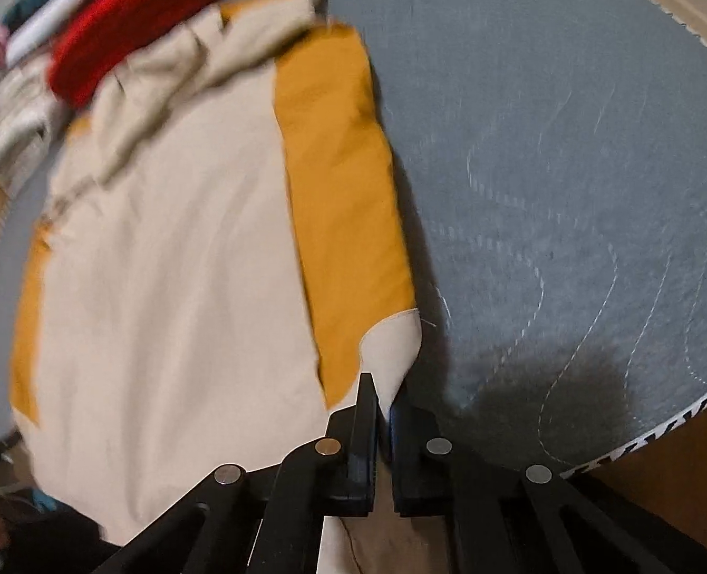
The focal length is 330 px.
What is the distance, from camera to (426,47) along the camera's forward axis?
0.242 m

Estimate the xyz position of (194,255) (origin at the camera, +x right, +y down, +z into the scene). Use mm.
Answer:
(-119, -24, 224)

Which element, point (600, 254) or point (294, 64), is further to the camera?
point (294, 64)

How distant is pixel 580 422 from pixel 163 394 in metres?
0.267

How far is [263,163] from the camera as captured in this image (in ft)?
0.755

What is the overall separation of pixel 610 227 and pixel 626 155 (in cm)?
7.1

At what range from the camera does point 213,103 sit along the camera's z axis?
0.967 ft

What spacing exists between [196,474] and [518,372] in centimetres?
21.0

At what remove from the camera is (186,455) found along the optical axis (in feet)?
0.592

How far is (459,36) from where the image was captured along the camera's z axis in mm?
238

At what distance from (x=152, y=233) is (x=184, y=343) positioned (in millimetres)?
117

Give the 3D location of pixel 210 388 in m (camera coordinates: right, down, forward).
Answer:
(-0.092, 0.064, 0.188)

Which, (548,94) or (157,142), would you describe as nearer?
(548,94)

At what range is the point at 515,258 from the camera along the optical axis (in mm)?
167

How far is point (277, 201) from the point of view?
21.2 centimetres

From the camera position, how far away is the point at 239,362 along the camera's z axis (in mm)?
186

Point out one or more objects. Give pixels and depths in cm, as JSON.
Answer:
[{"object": "mattress", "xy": [589, 148], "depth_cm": 17.0}]

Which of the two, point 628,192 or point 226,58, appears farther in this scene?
point 226,58
